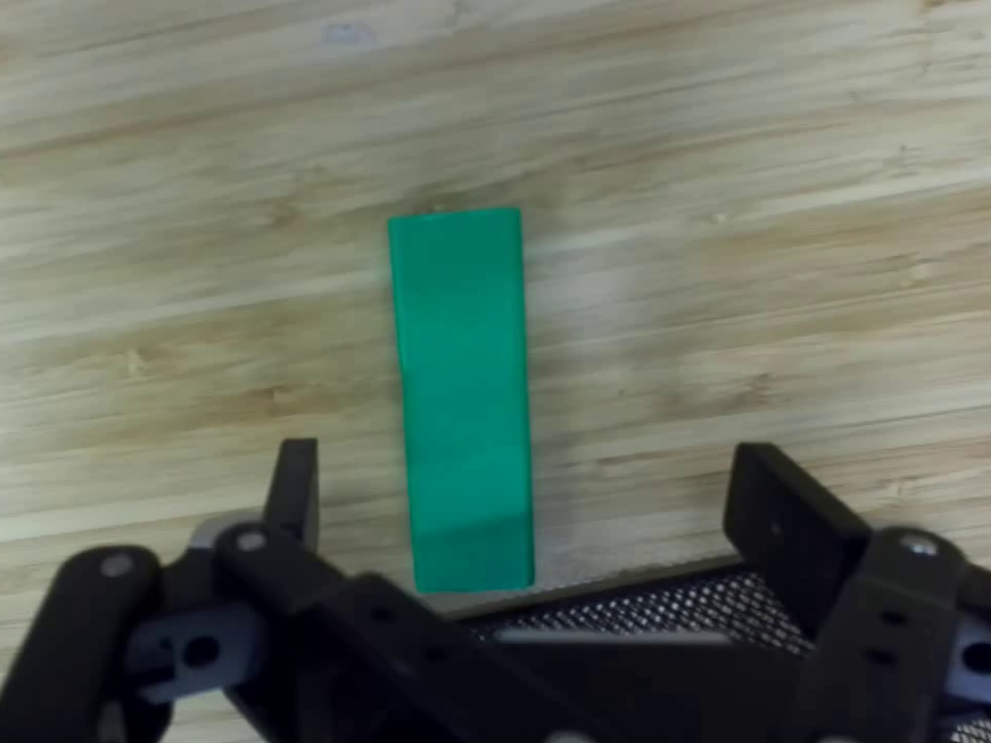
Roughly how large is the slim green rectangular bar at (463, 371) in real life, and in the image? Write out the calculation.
Physical size ≈ 8.7 cm
Edge pixels: (453, 212), (477, 589)
Size in the image = √((477 - 453)² + (589 - 212)²) = 378 px
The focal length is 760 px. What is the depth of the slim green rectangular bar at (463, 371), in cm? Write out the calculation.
Distance = focal length · physical size / size in the image = 760 · 8.7 / 378 = 17.5 cm
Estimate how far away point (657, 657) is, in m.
0.093
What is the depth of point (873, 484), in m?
0.187
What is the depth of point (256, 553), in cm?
11.2
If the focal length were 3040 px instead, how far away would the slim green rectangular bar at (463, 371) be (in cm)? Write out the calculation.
Distance = focal length · physical size / size in the image = 3040 · 8.7 / 378 = 70.0 cm
